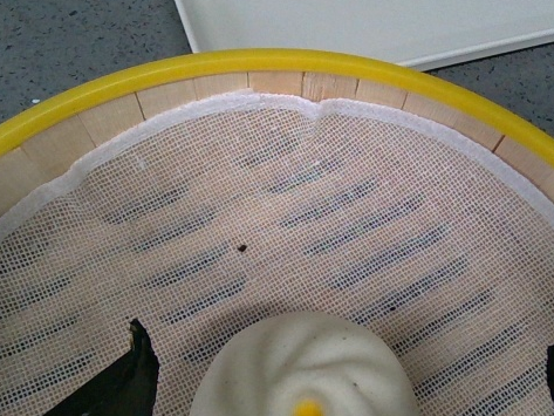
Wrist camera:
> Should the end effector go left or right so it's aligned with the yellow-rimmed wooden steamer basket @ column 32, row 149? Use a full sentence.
In the photo, the yellow-rimmed wooden steamer basket @ column 32, row 149 is found to the left of the gripper.
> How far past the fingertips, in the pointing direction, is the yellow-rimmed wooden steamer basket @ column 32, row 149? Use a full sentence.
Along the gripper's pointing direction, the yellow-rimmed wooden steamer basket @ column 32, row 149 lies ahead of the fingertips by 49 millimeters.
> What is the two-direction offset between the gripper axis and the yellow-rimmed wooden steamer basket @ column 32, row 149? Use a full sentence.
To line the gripper up with the yellow-rimmed wooden steamer basket @ column 32, row 149 in its own frame, it should move 85 millimeters left and 32 millimeters up.
